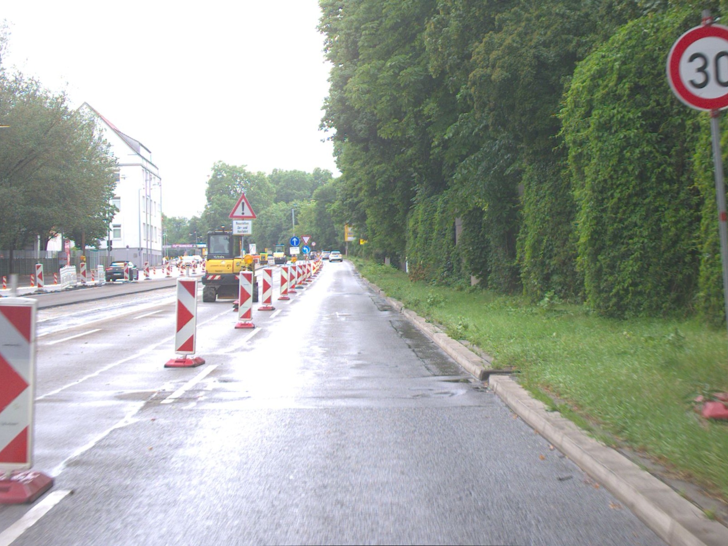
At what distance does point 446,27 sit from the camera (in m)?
44.6

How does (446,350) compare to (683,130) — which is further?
(446,350)

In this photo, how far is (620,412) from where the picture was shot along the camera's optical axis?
12.7 meters

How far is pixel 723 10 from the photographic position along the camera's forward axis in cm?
2517

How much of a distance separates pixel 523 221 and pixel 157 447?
29.6m

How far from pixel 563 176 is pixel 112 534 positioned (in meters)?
25.8

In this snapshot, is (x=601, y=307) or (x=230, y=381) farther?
(x=601, y=307)

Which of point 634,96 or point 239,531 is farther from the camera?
point 634,96

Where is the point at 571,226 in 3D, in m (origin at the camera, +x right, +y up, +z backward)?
(4.42, 0.98, -33.11)

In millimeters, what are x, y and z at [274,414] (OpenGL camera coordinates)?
(-904, -1413, -15668)

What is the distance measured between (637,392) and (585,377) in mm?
1954

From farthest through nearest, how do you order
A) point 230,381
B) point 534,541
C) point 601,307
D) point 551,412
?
point 601,307 > point 230,381 > point 551,412 > point 534,541

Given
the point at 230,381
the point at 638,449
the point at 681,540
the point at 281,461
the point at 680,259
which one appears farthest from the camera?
the point at 680,259

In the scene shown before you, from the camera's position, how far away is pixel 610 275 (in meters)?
26.7

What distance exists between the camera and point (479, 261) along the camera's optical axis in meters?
54.3

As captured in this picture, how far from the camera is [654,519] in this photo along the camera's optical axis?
877cm

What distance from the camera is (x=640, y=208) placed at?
26.3m

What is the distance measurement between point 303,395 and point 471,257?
1759 inches

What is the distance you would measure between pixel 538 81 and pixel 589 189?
15.8 feet

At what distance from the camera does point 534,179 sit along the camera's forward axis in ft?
124

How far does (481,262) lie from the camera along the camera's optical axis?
54.3 m

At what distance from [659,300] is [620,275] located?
0.82 m

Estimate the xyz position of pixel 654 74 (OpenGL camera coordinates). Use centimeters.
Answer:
(486, 329, -2598)
